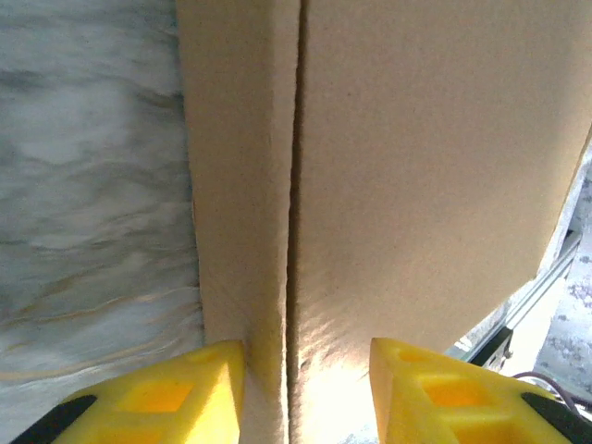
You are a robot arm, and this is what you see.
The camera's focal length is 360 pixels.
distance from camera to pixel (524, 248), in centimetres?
18.8
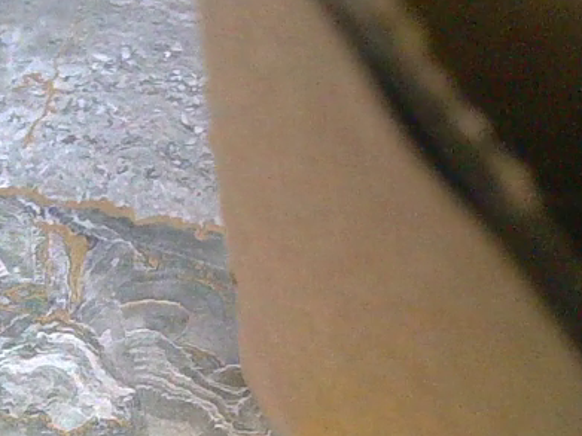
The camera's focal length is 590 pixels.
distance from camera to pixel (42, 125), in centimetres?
15.7
